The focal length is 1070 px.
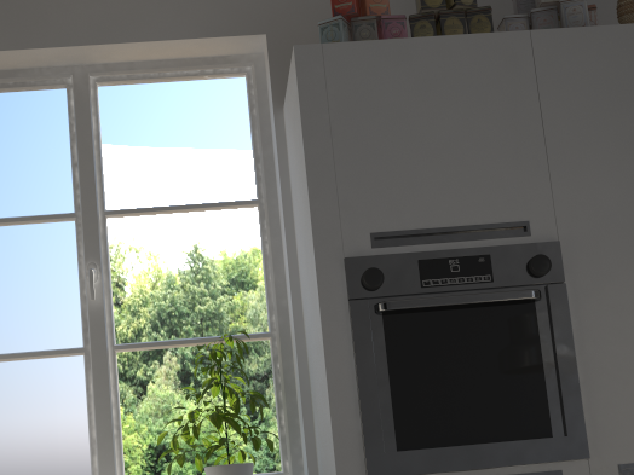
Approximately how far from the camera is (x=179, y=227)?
12453mm

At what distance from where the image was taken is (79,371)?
3522mm

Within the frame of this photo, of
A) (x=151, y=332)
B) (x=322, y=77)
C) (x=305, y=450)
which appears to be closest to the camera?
(x=322, y=77)

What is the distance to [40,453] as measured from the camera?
3444 mm

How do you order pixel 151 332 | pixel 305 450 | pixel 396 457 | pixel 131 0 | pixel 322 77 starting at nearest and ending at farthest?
pixel 396 457 → pixel 322 77 → pixel 305 450 → pixel 131 0 → pixel 151 332

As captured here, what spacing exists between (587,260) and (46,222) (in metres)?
1.78

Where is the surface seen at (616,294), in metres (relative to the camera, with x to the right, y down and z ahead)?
(0.83, 0.16, 3.02)

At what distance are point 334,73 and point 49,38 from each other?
108 centimetres

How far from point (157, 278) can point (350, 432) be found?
953cm

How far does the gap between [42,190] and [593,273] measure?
72.5 inches

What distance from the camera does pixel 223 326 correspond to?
12331mm

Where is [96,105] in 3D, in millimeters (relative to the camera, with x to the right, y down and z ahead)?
(-763, -453, 3736)

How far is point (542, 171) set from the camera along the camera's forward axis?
309 cm

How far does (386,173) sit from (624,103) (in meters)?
0.73

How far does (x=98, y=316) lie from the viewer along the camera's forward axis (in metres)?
3.54

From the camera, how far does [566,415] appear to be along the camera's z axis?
114 inches

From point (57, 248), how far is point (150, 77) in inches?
26.8

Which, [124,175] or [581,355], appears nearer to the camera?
[581,355]

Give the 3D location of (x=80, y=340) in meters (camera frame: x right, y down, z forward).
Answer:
(-0.79, 0.34, 3.55)

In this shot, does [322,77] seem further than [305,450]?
No

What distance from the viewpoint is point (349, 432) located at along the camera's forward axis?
9.37ft

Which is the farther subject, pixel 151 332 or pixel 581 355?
pixel 151 332

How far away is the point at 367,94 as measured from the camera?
10.2 feet
